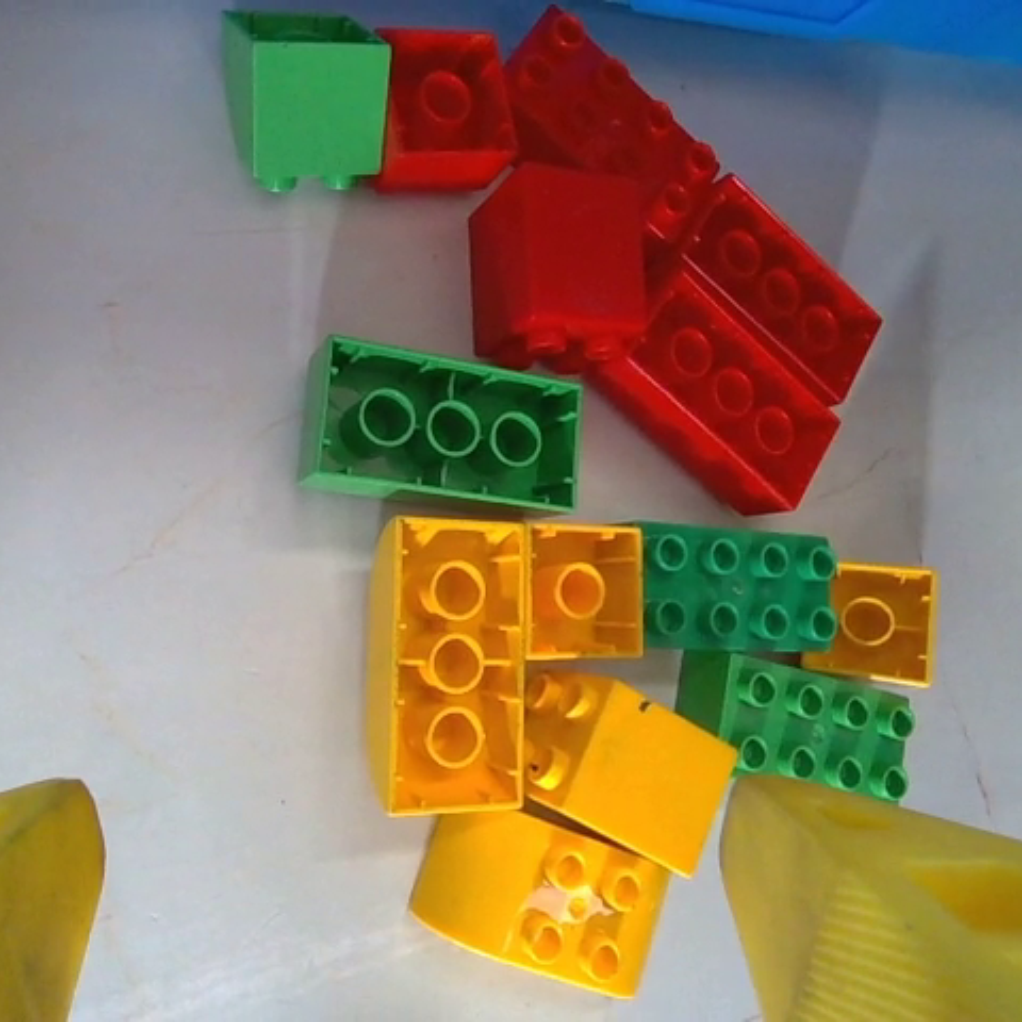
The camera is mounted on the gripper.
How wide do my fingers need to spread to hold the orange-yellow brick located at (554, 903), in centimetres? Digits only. 3.2
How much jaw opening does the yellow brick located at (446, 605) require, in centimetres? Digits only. 3.5
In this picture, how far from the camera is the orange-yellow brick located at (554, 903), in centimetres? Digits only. 19.1
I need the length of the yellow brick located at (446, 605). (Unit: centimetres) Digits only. 6.4
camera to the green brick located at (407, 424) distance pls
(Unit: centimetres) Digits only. 18.7
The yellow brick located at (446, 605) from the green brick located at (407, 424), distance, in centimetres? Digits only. 4.1
